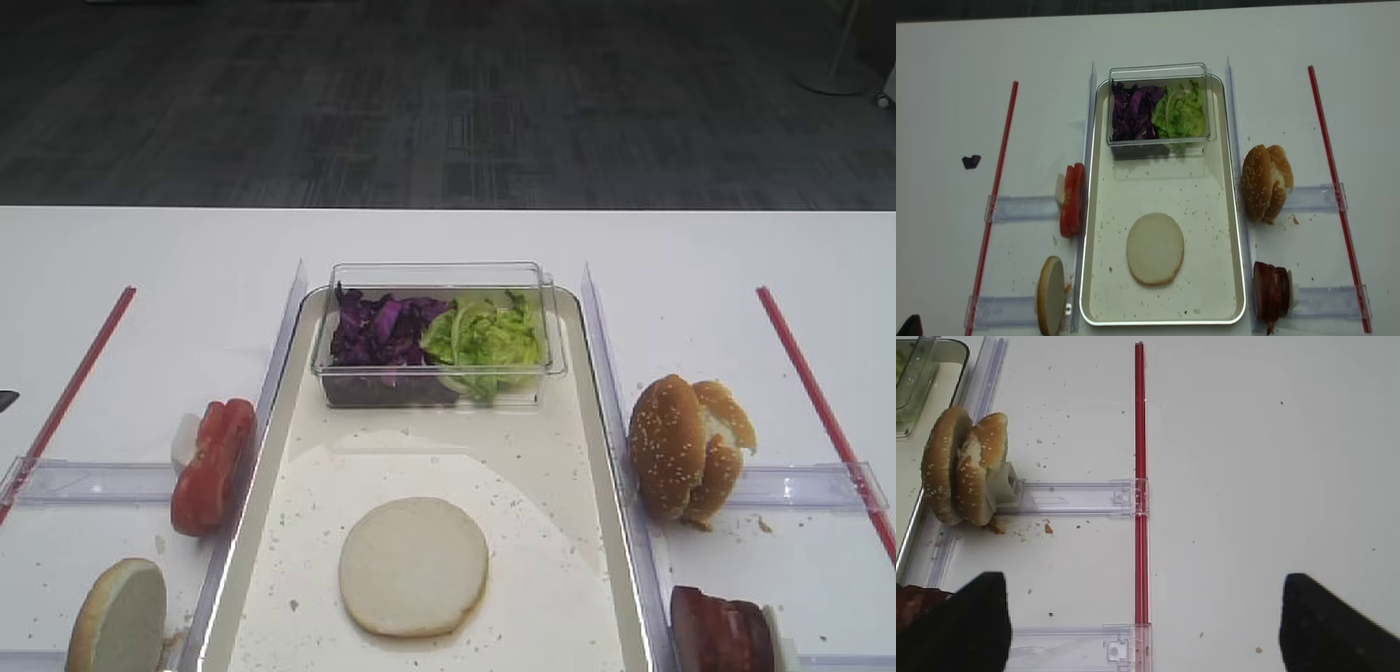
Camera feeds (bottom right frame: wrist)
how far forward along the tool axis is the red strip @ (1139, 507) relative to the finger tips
Approx. 10.5 in
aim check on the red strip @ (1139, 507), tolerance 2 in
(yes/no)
No
